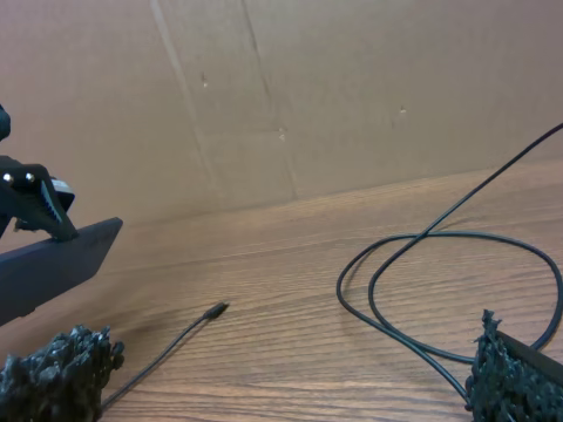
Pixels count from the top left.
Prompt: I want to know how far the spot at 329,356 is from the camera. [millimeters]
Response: About 333 millimeters from the camera.

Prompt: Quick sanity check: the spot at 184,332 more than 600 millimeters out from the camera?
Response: no

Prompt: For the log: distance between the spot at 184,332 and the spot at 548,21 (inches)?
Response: approx 23.0 inches

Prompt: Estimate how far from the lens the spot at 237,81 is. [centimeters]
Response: It's roughly 60.0 centimeters from the lens.

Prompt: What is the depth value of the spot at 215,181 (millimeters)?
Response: Roughly 689 millimeters from the viewpoint.

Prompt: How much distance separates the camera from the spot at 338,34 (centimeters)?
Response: The depth is 53.5 centimeters.

